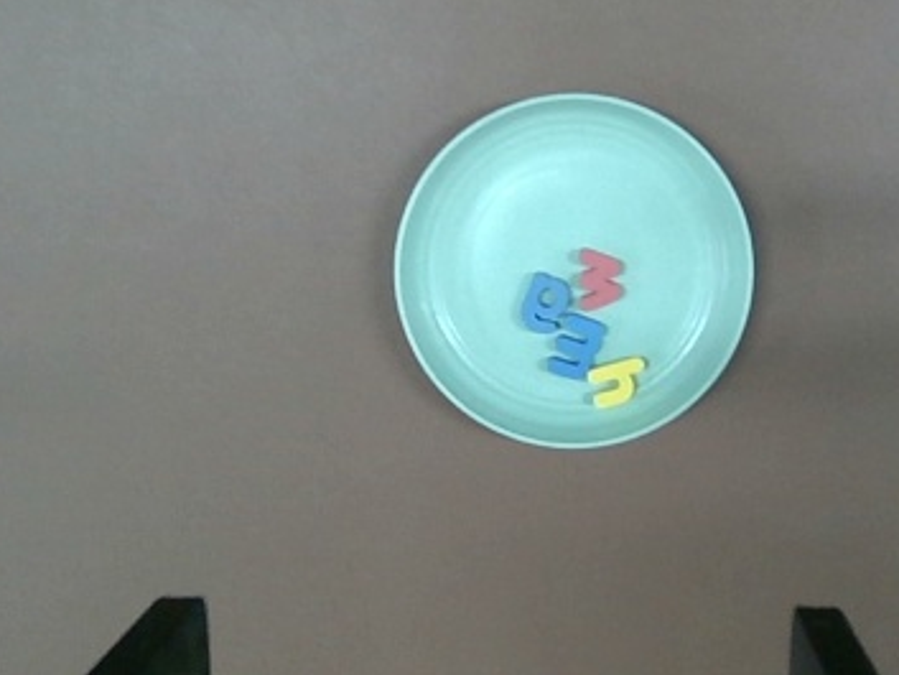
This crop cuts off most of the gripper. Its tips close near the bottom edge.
L/R offset from the fingertips to the blue plate near <571, 245>: 1.3 centimetres to the right.
Gripper-view vertical move to the blue plate near <571, 245>: Up.
